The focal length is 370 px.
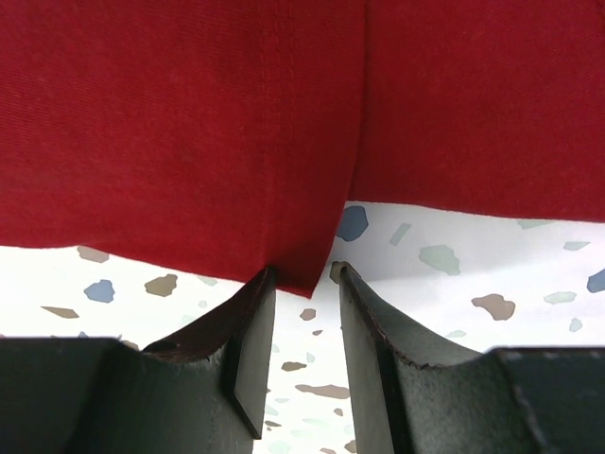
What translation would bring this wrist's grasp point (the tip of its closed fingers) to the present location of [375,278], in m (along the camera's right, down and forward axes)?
(0.028, 0.001, 0.001)

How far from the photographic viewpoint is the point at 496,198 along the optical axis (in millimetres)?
113

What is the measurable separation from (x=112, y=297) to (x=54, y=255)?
3.0 centimetres

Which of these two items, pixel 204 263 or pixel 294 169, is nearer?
pixel 294 169

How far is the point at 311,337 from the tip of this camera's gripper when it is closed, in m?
0.040

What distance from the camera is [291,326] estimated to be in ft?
0.563

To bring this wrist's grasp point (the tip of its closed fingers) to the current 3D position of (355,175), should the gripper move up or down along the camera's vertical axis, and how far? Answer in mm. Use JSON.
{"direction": "up", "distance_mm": 36}

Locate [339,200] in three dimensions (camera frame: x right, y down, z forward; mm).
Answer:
(10, -10, 122)

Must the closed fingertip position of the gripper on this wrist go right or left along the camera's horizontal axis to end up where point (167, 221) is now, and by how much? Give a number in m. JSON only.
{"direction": "left", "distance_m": 0.050}

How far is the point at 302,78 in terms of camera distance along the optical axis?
0.096 meters

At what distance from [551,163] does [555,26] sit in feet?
0.119

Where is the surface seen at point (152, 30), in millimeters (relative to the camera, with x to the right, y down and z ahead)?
(-39, -50, 91)

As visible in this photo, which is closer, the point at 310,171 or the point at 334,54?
the point at 334,54

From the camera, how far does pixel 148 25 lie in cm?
9.0

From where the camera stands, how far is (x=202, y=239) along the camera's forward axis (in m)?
0.140

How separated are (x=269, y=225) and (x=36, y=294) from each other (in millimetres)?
130

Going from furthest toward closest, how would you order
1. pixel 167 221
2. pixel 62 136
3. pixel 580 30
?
pixel 167 221 > pixel 62 136 > pixel 580 30

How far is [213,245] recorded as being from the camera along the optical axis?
142 mm

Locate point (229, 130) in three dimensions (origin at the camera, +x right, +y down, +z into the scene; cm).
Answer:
(-2.3, -3.0, 10.7)

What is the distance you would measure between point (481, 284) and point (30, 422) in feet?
0.486

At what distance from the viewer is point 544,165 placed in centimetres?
10.7

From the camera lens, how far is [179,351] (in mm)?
70

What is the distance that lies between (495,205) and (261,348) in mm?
83

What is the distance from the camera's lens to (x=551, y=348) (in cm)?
3.4

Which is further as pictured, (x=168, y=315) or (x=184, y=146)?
(x=168, y=315)

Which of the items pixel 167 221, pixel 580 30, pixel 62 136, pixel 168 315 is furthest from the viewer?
pixel 168 315

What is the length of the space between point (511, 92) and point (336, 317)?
0.110 meters
